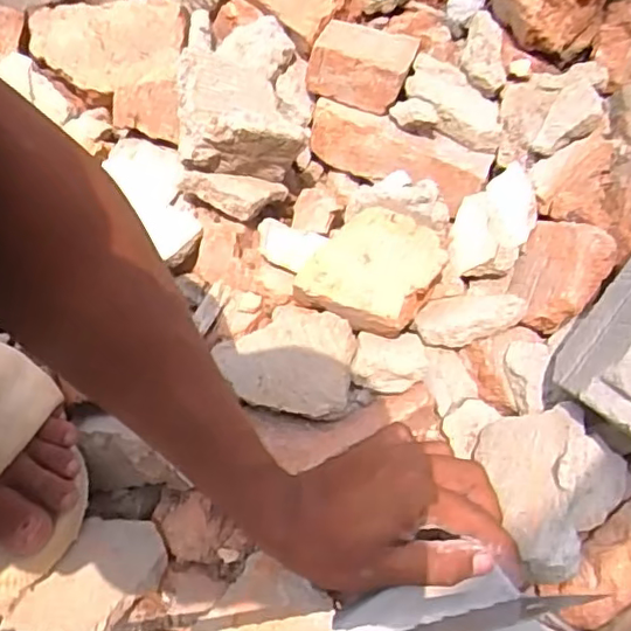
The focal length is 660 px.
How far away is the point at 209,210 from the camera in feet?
1.70

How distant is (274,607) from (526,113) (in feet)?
1.37

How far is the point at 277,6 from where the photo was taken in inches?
22.29

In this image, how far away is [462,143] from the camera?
0.54m

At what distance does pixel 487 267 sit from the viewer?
49.2 cm

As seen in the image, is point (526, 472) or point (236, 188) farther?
point (236, 188)

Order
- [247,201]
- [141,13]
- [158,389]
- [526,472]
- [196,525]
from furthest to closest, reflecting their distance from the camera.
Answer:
[141,13]
[247,201]
[196,525]
[526,472]
[158,389]

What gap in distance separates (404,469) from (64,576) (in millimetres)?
243

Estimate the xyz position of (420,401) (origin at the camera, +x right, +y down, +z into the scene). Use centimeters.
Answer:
(7.5, 6.2, 47.1)

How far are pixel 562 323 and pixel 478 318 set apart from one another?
0.206 feet

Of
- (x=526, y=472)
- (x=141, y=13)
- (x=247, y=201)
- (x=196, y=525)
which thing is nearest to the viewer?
(x=526, y=472)

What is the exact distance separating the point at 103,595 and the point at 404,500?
213 mm

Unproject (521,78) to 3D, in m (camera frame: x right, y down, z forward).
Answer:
(0.171, -0.196, 0.545)

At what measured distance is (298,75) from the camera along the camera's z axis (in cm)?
56.2

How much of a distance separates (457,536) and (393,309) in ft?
0.52

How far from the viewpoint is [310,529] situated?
342 millimetres

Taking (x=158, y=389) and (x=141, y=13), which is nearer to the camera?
(x=158, y=389)

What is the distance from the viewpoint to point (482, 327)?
46.5cm

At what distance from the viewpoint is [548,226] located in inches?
19.70

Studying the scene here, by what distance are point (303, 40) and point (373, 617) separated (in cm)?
45.2

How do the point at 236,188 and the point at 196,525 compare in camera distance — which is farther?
the point at 236,188

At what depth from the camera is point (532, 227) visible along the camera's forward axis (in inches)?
19.94

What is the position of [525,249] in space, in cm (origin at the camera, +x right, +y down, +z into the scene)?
(16.0, -5.0, 50.0)
